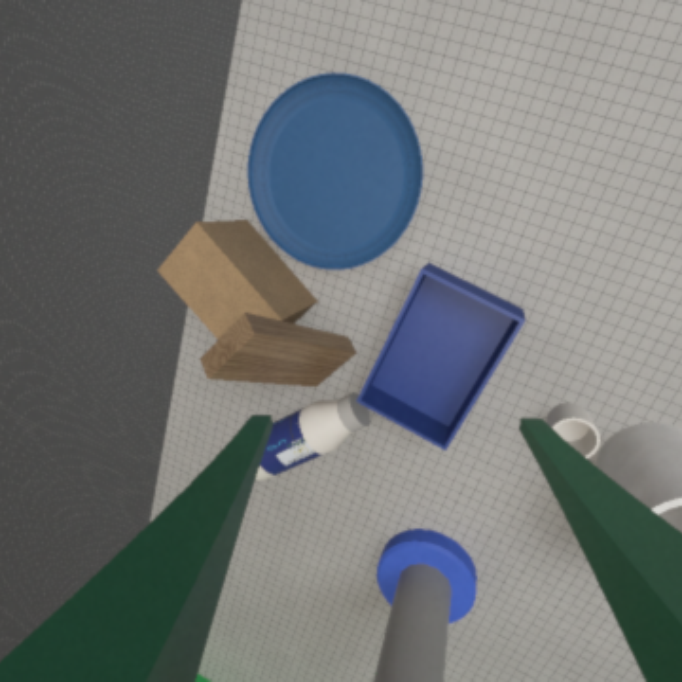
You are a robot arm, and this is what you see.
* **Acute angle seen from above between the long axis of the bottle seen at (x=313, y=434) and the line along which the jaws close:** 32°
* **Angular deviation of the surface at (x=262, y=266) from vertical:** 0°
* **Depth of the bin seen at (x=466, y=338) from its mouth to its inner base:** 34 mm
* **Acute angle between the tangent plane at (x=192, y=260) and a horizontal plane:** 0°
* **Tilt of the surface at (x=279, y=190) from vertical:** 89°
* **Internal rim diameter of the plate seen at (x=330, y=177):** 137 mm
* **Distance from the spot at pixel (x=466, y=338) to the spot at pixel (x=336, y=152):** 174 mm
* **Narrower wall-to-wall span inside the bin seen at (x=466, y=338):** 73 mm
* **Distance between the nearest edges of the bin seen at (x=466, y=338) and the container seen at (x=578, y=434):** 56 mm
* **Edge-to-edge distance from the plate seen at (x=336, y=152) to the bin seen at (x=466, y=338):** 28 mm
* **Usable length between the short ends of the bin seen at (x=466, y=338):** 111 mm
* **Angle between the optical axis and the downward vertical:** 24°
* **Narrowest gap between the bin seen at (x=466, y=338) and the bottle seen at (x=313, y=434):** 8 mm
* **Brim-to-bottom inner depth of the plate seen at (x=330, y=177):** 7 mm
